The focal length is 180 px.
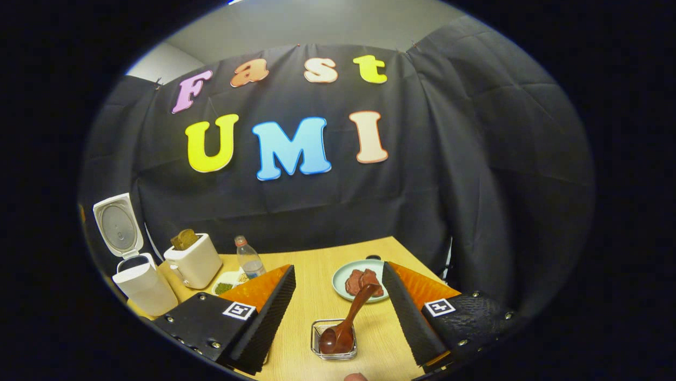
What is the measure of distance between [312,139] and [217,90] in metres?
0.686

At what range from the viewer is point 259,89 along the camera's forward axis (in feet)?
2.339

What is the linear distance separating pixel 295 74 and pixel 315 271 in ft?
3.540

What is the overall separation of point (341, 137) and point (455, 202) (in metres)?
0.637

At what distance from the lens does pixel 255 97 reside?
0.718 metres

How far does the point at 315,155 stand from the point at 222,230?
2.212 feet

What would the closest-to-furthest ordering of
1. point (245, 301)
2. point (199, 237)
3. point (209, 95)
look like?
point (245, 301) → point (199, 237) → point (209, 95)

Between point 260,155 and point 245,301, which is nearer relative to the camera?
point 245,301

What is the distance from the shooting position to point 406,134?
83.2 cm

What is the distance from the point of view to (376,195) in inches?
32.86

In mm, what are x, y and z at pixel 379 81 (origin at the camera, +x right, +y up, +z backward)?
(247, 728, -819)

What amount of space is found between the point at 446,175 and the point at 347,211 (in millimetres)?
520

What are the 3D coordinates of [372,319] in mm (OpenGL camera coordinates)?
(80, -339, -291)

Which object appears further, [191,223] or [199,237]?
[191,223]

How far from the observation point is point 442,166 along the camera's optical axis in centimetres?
72.5

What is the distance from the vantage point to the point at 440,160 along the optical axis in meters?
0.737

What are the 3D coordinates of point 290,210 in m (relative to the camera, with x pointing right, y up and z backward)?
(-0.228, -0.107, -0.808)

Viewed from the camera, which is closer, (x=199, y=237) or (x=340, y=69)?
(x=199, y=237)

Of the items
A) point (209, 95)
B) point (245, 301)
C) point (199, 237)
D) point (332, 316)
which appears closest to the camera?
point (245, 301)

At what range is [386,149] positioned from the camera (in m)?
0.831

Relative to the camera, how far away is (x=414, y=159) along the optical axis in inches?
32.19

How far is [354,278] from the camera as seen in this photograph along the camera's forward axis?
44.6 cm

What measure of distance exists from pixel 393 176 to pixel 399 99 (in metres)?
0.504
